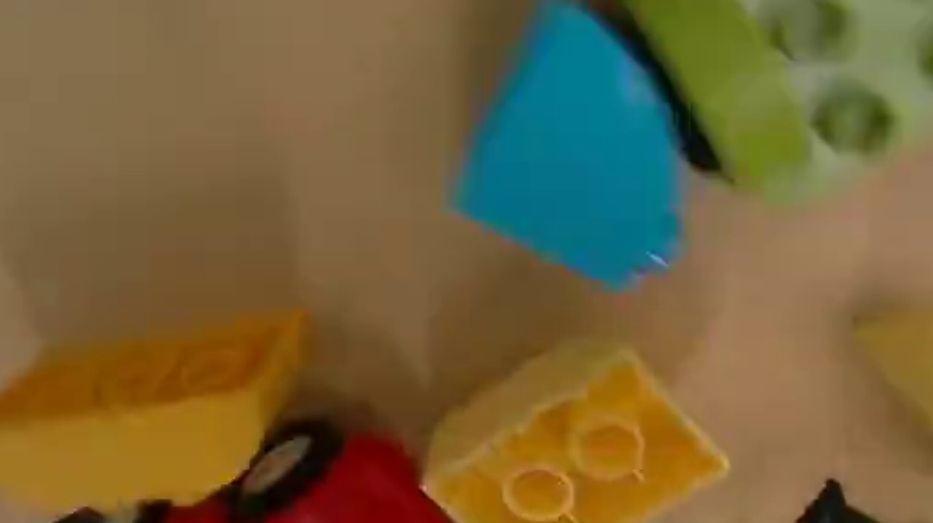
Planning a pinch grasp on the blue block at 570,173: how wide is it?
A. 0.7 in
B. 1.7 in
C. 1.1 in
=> C.
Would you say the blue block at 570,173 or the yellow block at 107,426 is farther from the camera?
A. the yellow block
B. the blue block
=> A.
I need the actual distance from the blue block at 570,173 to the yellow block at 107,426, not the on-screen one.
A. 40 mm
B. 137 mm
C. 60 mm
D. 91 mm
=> D.
